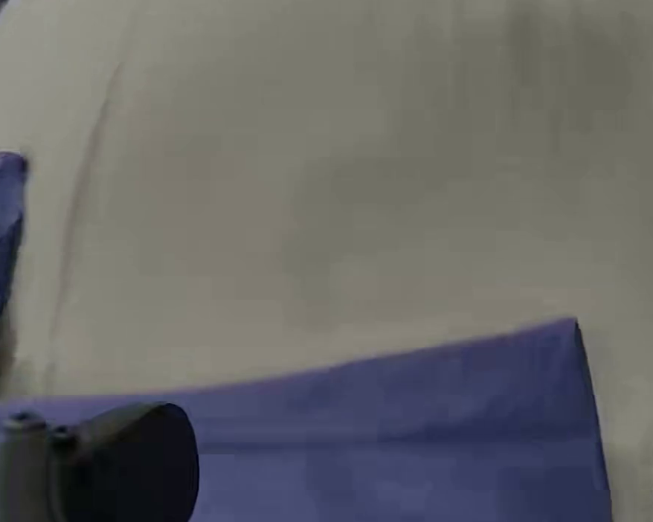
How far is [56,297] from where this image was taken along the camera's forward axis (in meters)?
0.271

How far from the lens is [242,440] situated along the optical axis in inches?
6.76

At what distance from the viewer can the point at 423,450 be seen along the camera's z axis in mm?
136

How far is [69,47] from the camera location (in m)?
0.388
